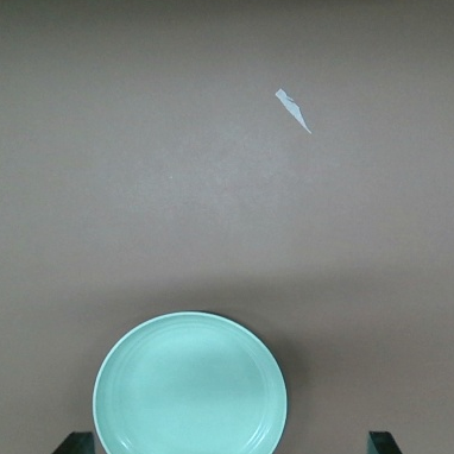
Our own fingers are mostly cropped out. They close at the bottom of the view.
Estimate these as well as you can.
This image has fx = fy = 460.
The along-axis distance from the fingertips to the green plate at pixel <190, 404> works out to 32.0 centimeters.
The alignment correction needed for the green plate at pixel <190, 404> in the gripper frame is 6.6 centimeters to the left and 11.3 centimeters down.
